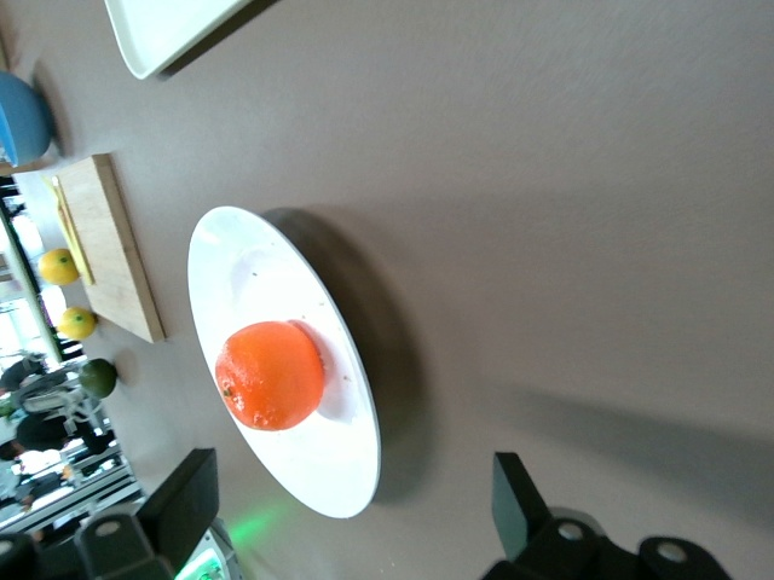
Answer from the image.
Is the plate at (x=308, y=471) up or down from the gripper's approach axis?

down

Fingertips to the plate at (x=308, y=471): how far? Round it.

20 cm

